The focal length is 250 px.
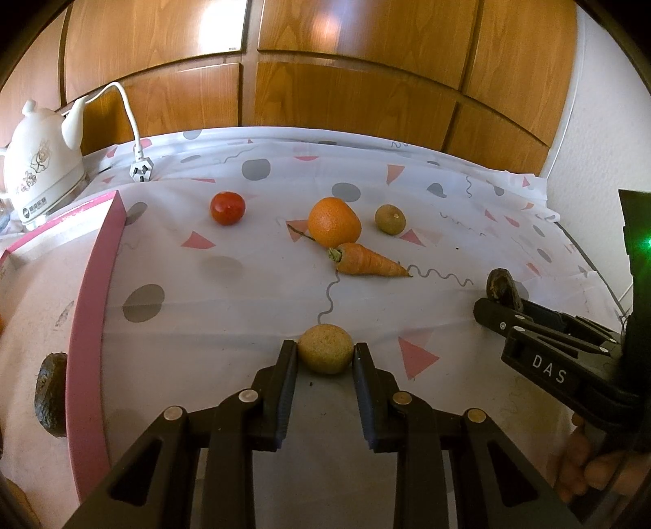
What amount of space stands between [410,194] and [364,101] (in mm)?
207

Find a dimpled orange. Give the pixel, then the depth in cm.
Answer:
(334, 221), 16.7 cm

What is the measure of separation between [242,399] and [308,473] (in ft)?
0.144

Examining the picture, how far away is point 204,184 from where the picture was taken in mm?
212

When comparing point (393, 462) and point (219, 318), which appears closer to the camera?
point (393, 462)

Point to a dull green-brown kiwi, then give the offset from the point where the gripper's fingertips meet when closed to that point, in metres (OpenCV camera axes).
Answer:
(390, 219), offset (0.057, -0.089, 0.072)

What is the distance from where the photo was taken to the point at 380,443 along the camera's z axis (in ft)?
0.210

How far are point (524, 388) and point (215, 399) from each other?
0.186m

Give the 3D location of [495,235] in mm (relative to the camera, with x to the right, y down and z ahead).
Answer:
(215, -59, 255)

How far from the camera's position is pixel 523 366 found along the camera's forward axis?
84 millimetres

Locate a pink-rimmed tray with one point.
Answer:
(95, 293)

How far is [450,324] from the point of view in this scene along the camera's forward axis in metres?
0.150

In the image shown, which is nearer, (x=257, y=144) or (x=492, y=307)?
(x=492, y=307)

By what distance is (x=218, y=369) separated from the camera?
107 millimetres

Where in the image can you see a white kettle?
(39, 171)

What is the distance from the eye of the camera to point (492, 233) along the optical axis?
0.257 metres

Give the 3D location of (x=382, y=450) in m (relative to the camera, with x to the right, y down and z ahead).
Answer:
(0.019, 0.053, 0.065)

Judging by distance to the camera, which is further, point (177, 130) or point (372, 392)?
point (177, 130)

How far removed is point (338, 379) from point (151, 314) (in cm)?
10.9

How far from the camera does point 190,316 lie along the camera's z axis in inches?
4.82

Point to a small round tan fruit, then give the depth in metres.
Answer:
(325, 353), 0.109 metres

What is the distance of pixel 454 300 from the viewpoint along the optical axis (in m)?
0.167

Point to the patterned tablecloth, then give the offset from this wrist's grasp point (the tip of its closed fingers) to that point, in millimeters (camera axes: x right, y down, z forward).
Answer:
(203, 309), offset (-67, -20, -3)
